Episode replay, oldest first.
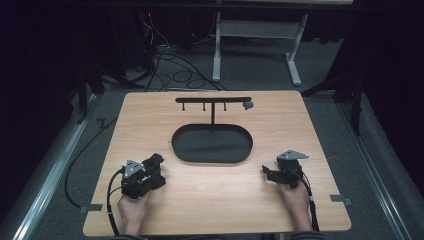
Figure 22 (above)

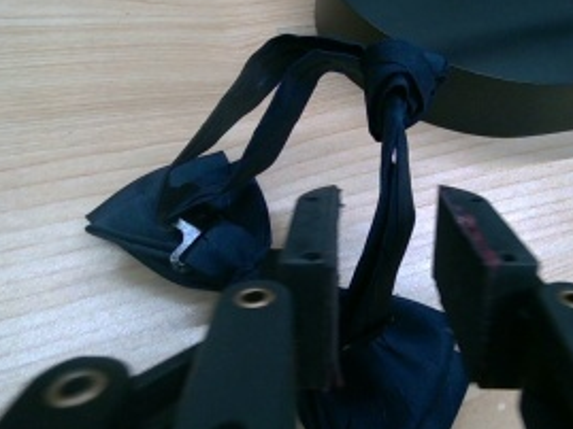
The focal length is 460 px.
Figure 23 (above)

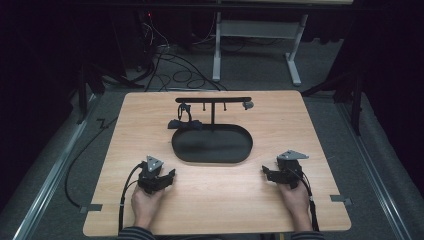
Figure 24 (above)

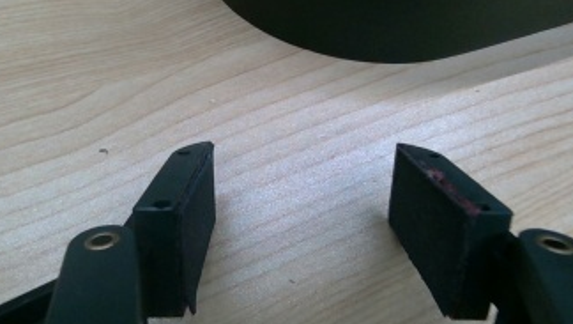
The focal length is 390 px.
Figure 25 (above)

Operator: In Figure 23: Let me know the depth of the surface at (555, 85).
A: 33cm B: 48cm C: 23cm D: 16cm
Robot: D
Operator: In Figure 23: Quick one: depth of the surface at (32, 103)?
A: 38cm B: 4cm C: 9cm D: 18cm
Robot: D
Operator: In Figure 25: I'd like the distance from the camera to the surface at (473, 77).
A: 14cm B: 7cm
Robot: A
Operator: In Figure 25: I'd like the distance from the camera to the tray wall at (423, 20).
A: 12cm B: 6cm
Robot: A
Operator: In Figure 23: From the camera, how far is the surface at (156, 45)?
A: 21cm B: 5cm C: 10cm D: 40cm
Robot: A
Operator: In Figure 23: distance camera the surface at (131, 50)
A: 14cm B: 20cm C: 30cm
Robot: B
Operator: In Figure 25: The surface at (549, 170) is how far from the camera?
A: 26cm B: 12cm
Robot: B
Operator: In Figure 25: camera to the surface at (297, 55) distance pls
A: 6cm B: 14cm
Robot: B
